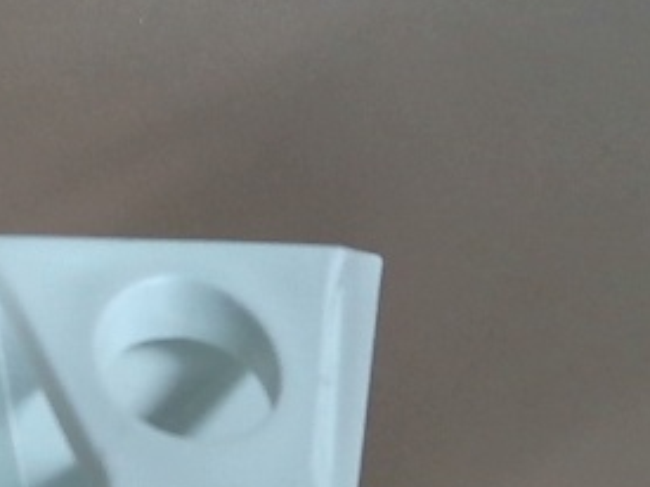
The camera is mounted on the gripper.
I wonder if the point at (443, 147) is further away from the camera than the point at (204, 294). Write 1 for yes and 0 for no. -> 1
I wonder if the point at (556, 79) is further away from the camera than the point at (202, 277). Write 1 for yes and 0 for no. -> 1
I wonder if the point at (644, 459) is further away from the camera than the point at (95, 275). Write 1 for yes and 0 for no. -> 1
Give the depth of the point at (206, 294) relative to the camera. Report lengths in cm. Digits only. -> 12.0
